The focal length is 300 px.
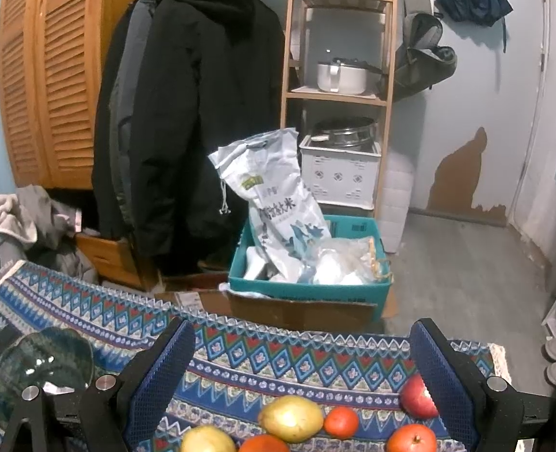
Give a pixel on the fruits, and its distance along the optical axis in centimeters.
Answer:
(292, 418), 30.1 centimeters

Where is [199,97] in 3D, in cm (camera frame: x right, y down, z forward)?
(-19.2, -30.5, 64.9)

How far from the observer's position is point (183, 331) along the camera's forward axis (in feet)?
0.334

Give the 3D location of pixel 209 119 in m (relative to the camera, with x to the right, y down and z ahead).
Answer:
(-0.164, -0.252, 0.663)

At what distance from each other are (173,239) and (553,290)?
159.9 centimetres

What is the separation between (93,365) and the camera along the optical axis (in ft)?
1.149

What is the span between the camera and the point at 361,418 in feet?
1.115

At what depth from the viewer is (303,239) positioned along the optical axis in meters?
0.694

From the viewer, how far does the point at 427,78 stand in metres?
0.693

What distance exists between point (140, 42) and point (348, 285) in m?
0.781

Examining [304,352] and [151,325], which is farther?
[151,325]

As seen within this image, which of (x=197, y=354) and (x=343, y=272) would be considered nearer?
(x=197, y=354)

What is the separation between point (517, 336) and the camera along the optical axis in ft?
2.613

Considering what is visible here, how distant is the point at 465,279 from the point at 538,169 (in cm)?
86.1

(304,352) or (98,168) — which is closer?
(304,352)

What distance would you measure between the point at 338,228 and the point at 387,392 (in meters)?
0.506

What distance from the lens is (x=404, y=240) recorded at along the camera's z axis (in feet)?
4.537

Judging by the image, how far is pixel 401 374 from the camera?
386mm
